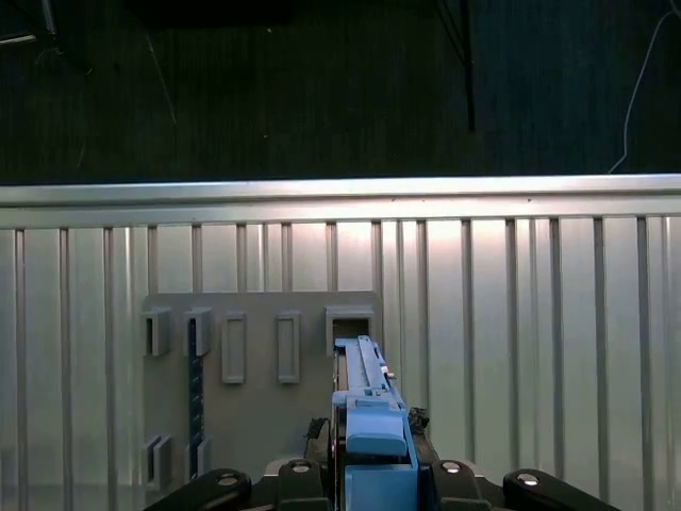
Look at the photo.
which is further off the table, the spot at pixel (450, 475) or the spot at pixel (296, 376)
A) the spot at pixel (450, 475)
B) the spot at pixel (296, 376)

A)

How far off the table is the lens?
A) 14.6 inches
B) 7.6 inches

A)

